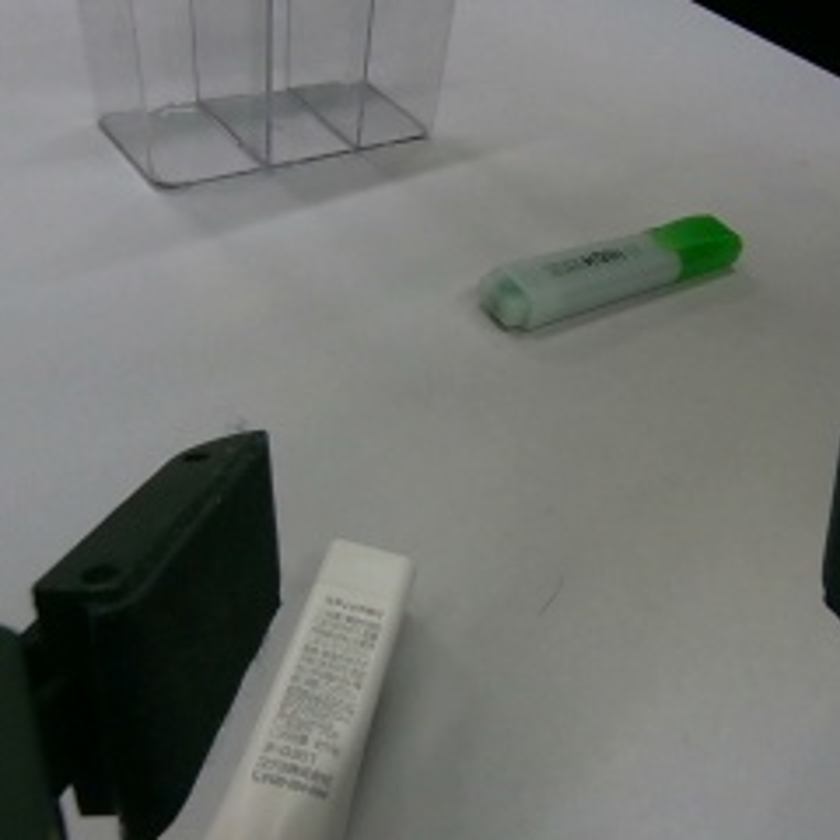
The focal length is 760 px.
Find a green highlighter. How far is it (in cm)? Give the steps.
Pixel: (610, 267)
Opposite edges: (602, 242), (618, 303)
Apparent size = sqrt((618 - 602)^2 + (303 - 242)^2) = 63 px
Physical size ≈ 2.4 cm
Depth = focal length * physical size / apparent size = 760 * 2.4 / 63 = 29.0 cm
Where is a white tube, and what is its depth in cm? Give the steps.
Pixel: (316, 687)
Opposite edges: (274, 683), (367, 723)
Apparent size = sqrt((367 - 274)^2 + (723 - 683)^2) = 101 px
Physical size ≈ 1.9 cm
Depth = focal length * physical size / apparent size = 760 * 1.9 / 101 = 14.3 cm
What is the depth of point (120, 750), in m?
0.06
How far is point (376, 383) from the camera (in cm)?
22.8
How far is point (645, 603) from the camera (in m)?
0.19
